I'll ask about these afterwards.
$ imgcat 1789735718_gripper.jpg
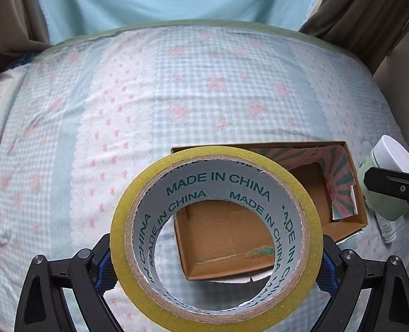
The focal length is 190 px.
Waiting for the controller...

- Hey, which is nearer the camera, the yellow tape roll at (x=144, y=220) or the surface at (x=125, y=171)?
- the yellow tape roll at (x=144, y=220)
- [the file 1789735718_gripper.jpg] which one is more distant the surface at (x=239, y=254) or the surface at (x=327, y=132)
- the surface at (x=327, y=132)
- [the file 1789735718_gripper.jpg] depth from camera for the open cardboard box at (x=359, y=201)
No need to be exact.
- 25 centimetres
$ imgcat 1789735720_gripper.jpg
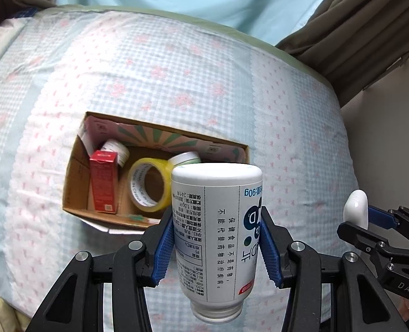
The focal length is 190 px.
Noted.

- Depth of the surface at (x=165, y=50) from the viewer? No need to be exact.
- 48 centimetres
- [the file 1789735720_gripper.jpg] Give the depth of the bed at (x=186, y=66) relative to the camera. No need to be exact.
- 48 centimetres
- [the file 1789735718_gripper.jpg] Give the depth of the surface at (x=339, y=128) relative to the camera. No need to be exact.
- 41 centimetres
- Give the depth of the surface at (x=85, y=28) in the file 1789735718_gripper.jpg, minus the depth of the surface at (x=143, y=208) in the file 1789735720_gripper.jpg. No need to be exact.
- 28 centimetres
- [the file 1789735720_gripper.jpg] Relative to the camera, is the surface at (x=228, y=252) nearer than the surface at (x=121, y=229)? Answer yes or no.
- yes
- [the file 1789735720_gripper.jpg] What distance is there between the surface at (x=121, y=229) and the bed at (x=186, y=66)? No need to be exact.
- 44 centimetres
